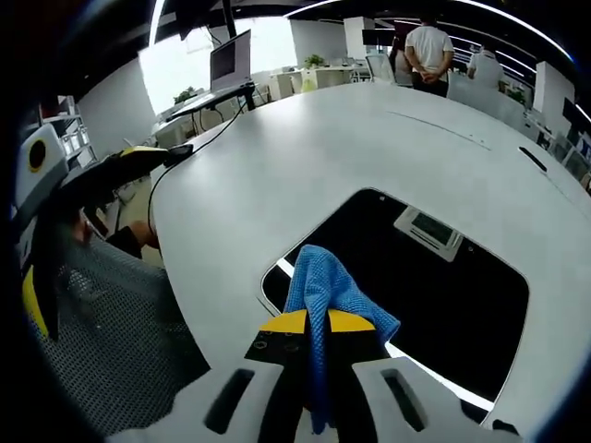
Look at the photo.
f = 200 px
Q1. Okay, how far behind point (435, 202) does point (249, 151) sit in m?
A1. It's 0.15 m farther away.

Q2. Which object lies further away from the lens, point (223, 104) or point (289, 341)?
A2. Point (223, 104) sits farther back.

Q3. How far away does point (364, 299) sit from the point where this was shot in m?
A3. Around 0.11 m.

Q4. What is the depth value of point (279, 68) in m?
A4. 3.55 m.

